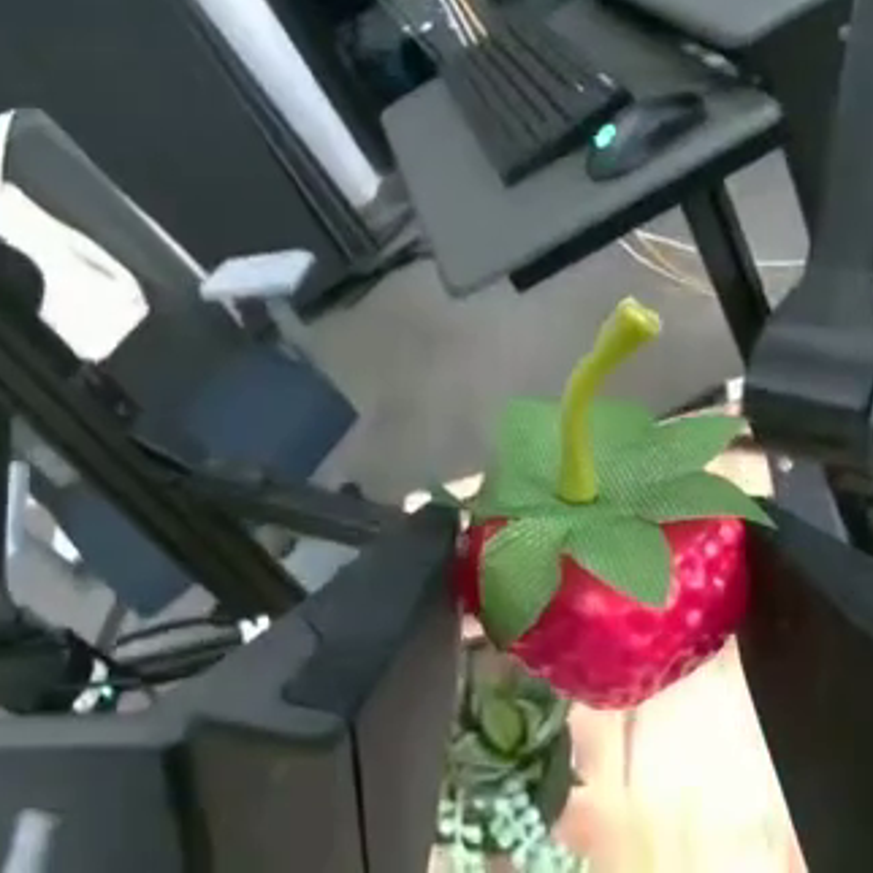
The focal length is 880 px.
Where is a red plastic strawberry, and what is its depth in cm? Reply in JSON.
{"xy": [605, 538], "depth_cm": 9.0}
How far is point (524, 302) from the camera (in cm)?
260.9
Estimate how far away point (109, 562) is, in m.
1.478
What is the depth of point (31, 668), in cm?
62.4
